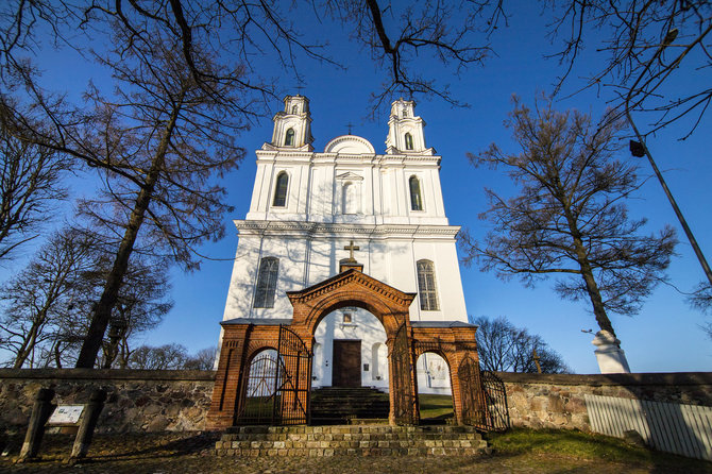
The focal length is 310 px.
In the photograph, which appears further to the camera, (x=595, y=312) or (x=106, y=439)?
(x=595, y=312)

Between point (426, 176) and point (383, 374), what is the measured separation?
44.3 feet

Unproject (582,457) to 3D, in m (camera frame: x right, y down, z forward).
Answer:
(4.41, 4.29, 6.01)

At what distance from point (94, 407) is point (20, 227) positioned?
8.72m

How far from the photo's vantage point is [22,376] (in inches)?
290

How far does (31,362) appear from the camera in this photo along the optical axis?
1634cm

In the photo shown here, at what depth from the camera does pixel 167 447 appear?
6555 mm

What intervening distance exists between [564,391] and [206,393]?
934 centimetres

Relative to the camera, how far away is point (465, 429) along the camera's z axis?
7.29 metres

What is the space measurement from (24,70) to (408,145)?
23.5m

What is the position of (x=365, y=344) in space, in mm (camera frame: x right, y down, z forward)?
(479, 5724, 16406)

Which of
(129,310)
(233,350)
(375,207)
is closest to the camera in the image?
(233,350)

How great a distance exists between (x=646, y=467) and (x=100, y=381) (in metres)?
11.5

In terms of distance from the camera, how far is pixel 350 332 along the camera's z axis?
54.8ft

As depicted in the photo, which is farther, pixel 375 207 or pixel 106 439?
pixel 375 207

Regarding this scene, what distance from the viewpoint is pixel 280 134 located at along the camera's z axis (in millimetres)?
24406

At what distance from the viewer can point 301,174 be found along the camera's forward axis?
2170 cm

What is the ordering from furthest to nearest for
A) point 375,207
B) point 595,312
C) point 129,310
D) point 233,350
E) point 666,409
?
point 375,207 > point 129,310 > point 595,312 > point 233,350 > point 666,409

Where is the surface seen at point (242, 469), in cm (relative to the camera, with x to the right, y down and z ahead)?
(-198, 407, 541)

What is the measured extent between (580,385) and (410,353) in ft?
14.3

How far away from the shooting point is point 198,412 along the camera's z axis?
784 cm

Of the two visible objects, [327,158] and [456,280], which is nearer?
[456,280]

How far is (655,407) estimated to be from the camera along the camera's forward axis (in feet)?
20.6
